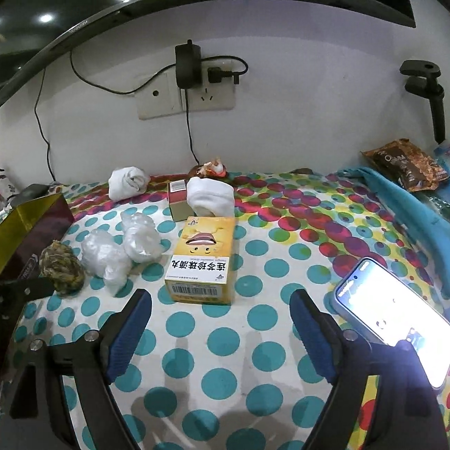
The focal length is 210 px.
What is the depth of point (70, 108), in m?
0.303
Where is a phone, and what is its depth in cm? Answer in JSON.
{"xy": [389, 313], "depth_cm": 12.8}
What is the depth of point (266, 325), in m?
0.154
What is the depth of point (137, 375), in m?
0.126
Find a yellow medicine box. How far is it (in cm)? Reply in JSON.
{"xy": [196, 277], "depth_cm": 16.1}
